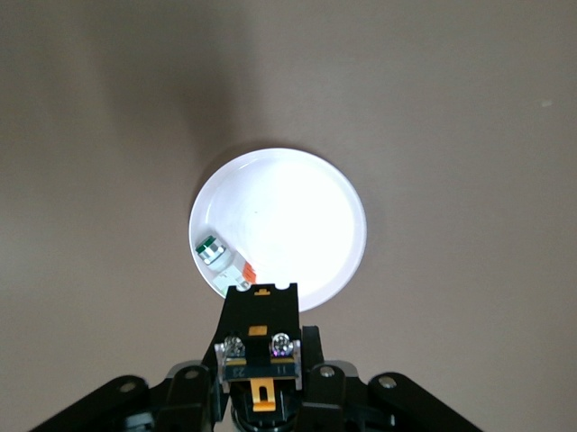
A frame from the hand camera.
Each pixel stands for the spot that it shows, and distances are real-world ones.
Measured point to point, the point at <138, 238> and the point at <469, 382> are 45.0 centimetres apart.
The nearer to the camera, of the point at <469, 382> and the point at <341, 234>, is the point at <341, 234>.
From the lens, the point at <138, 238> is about 37.8 centimetres away.
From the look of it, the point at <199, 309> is 40.5 centimetres from the camera.
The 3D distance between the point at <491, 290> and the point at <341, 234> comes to 20.2 centimetres.
